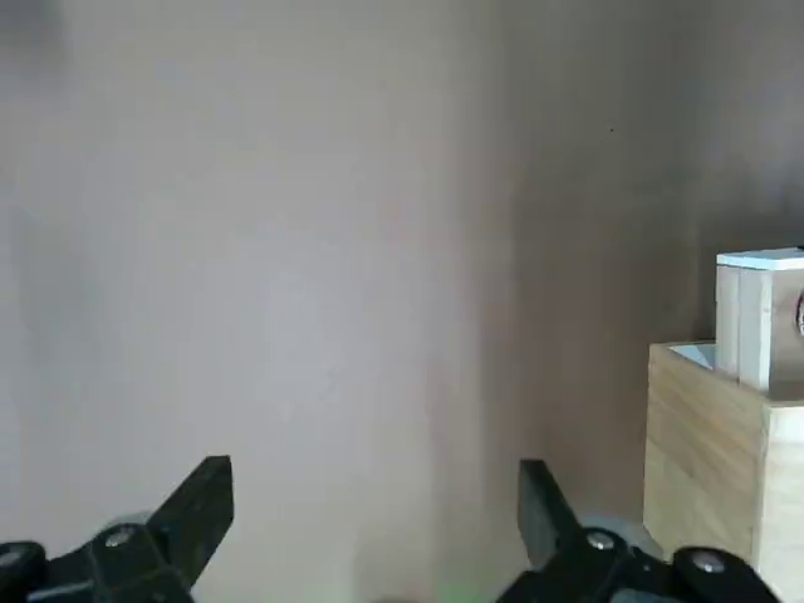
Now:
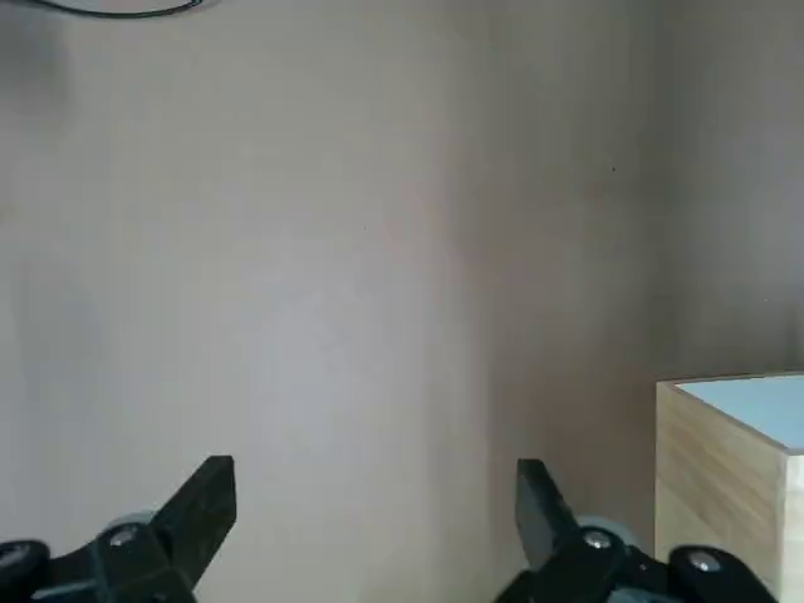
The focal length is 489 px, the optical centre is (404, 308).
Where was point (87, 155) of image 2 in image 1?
[84, 110]
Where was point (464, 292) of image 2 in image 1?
[461, 252]
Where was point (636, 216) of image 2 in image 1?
[634, 178]
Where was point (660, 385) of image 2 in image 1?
[653, 347]
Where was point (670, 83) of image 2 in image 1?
[673, 41]
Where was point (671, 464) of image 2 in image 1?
[661, 423]
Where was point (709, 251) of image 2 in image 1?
[706, 214]
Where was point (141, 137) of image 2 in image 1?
[138, 92]
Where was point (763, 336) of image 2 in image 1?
hidden
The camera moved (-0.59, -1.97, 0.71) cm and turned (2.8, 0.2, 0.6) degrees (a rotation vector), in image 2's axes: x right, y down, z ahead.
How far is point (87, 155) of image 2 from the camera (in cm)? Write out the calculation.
In image 1: (84, 110)
Lens distortion: small
Corrected for the turn = (84, 110) rotated by (-2.8, -0.2, -0.6) degrees = (85, 140)
Disparity in y = 140 - 155 = -15 px
Pixels from centre = 140 - 308 = -168 px
Depth = (focal length * move down - pixels from centre * move ahead) / disparity = (489 * (-1.97) - (-168) * 0.71) / (-15) = (-963.33 - (-119.28)) / (-15) = -844.05 / (-15) = 56.3 cm
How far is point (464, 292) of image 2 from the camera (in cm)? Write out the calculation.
In image 1: (461, 252)
Lens distortion: small
Corrected for the turn = (461, 252) rotated by (-2.8, -0.2, -0.6) degrees = (459, 276)
Disparity in y = 276 - 292 = -16 px
Pixels from centre = 276 - 308 = -32 px
Depth = (focal length * move down - pixels from centre * move ahead) / disparity = (489 * (-1.97) - (-32) * 0.71) / (-16) = (-963.33 - (-22.72)) / (-16) = -940.61 / (-16) = 58.8 cm
